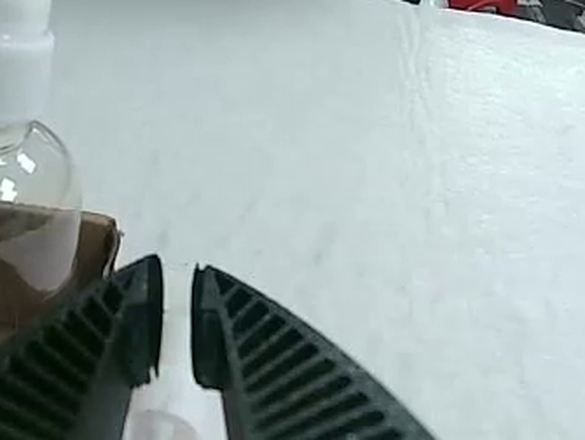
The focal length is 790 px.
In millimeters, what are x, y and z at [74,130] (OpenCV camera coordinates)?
(-89, -37, 314)

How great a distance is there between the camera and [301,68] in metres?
0.383

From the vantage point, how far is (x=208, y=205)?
0.300 metres

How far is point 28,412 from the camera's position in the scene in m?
0.096

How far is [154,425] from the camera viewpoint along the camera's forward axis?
232 millimetres

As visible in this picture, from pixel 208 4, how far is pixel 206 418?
244 mm

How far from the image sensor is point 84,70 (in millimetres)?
345

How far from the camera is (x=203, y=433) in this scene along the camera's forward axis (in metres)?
0.234

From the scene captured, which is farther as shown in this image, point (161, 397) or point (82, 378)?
point (161, 397)

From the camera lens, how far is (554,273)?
31.8 cm

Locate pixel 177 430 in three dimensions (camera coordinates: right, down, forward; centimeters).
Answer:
(-3.4, 6.1, 23.3)

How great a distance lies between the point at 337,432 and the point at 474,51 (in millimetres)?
365

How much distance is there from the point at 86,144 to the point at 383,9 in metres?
0.208

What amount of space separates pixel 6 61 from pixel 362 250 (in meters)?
0.183

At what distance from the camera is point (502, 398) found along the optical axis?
0.885 feet

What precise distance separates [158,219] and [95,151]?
0.044m

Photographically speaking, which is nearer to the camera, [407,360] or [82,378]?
[82,378]

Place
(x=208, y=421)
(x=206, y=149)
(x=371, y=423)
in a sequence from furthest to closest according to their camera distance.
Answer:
1. (x=206, y=149)
2. (x=208, y=421)
3. (x=371, y=423)

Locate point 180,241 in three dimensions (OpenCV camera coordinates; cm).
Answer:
(-4.0, 0.8, 28.4)

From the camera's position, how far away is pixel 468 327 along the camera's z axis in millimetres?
288

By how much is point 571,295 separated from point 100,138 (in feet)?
0.630

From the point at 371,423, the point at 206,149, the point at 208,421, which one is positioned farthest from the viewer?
the point at 206,149

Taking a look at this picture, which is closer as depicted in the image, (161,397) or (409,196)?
(161,397)
